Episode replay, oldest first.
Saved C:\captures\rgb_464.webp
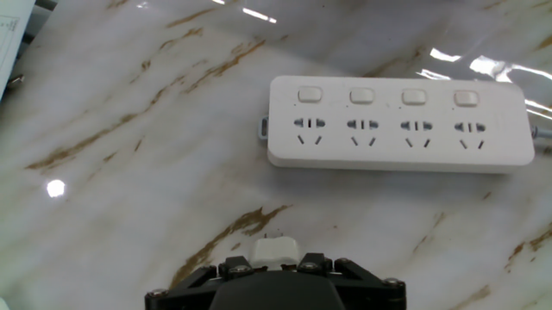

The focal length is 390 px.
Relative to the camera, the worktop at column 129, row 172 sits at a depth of 0.322 m.
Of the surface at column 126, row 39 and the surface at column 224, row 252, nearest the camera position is the surface at column 224, row 252.
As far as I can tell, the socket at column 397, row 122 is 0.308 m from the camera.
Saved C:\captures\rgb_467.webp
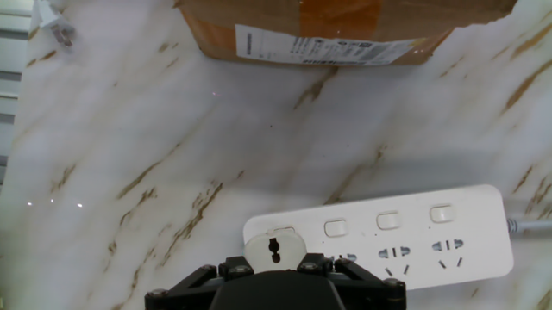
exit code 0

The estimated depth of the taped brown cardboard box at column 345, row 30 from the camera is 0.242 m.
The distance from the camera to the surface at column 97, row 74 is 0.359 m.
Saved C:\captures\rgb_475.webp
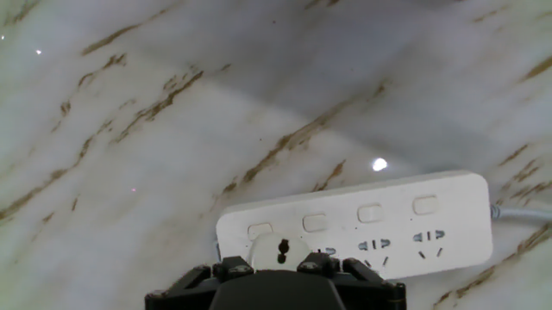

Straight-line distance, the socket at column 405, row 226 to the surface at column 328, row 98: 0.116 m.
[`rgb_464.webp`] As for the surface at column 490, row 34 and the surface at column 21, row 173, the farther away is the surface at column 490, row 34.
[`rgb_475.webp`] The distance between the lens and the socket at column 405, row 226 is 0.297 m.
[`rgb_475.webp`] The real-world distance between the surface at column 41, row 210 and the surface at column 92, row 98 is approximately 0.101 m.
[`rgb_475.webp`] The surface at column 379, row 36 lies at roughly 0.309 m from the camera.
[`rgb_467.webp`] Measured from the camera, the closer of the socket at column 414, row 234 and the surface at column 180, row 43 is the socket at column 414, row 234.
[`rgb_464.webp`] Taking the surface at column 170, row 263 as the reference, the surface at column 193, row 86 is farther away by 0.046 m.
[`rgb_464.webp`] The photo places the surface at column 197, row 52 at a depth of 0.359 m.
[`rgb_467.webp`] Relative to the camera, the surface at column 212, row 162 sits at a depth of 0.348 m.
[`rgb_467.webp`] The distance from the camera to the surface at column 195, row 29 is 0.292 m.
